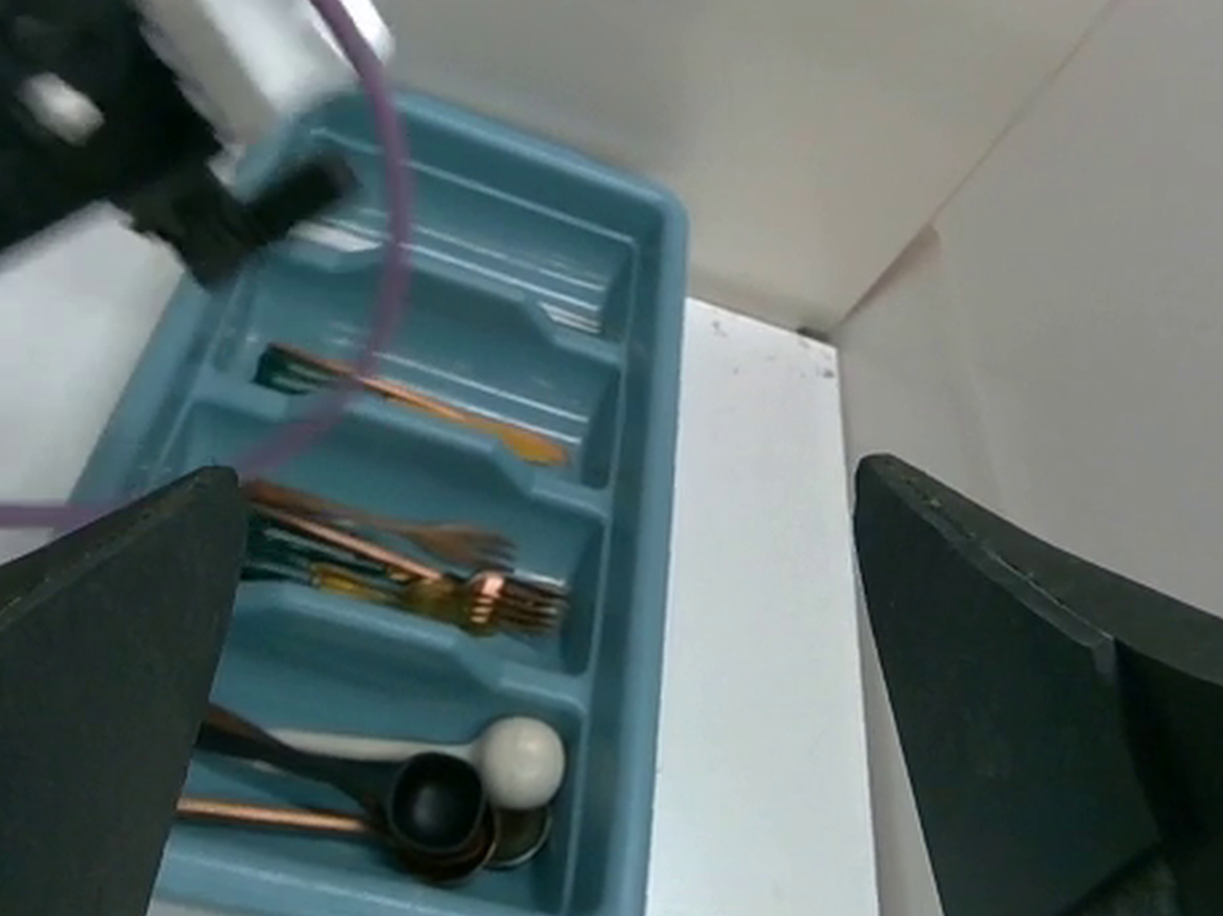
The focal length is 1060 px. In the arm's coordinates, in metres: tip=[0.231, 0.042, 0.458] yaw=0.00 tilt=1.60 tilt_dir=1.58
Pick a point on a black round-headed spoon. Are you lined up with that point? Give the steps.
Black round-headed spoon: at (426, 799)
Spot straight below the gripper: below the image
Error right in the image ~ 0.070 m
Error up in the image ~ 0.090 m
Image right, in the arm's axes = (cos(yaw), sin(yaw)) = (cos(0.00), sin(0.00)) = (1.000, 0.000)
Image up, in the arm's axes = (-sin(yaw), cos(yaw)) = (0.000, 1.000)
Move = error right * image right + error up * image up = 0.070 * (1.000, 0.000) + 0.090 * (0.000, 1.000) = (0.070, 0.090) m
Goal = tip + move = (0.231, 0.042) + (0.070, 0.090) = (0.301, 0.132) m
Length of the move = sqrt(0.070**2 + 0.090**2) = 0.114 m
Lined up (within 0.02 m)? 0.114 >= 0.02, so no
